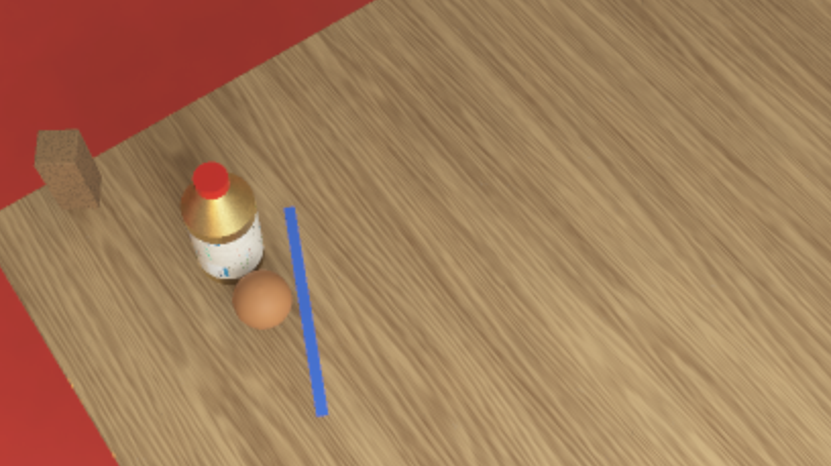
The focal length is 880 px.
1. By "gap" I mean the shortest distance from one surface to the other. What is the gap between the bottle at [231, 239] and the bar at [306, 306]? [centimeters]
2.6
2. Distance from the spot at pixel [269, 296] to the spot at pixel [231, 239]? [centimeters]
6.8
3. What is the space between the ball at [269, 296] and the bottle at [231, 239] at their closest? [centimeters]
0.8
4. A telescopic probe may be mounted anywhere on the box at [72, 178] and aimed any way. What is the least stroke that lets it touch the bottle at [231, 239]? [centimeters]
11.5
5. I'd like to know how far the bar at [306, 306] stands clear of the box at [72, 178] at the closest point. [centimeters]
19.1
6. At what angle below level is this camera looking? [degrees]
64
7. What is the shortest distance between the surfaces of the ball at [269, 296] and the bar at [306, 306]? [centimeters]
1.4
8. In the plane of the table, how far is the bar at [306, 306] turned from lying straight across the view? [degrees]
78
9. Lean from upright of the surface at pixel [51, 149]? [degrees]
90
